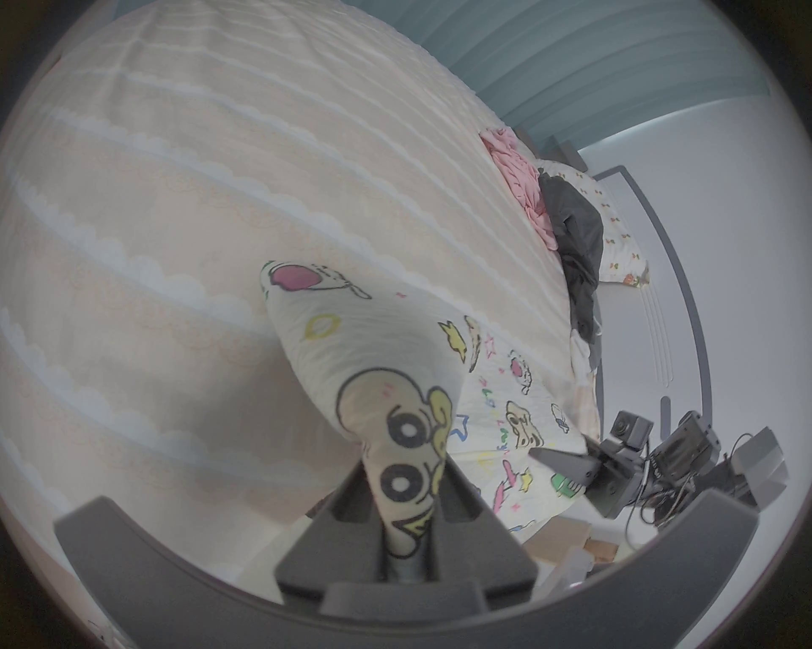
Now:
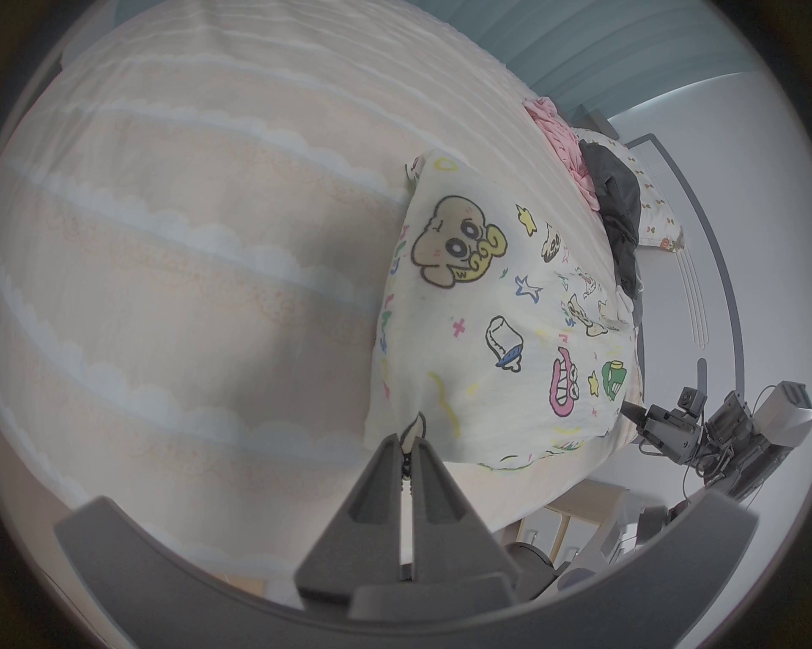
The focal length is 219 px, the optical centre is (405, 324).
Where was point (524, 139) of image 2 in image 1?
[464, 177]
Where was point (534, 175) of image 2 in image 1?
[466, 223]
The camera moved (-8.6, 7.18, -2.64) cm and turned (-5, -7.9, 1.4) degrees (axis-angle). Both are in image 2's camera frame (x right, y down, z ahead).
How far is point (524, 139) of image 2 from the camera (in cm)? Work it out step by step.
Match in image 1: (464, 177)
Lens distortion: too large to triangulate
Depth by eye ≈ 28.5 cm
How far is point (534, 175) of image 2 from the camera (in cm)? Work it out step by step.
Match in image 1: (466, 223)
Lens distortion: too large to triangulate
Depth by eye ≈ 26.0 cm
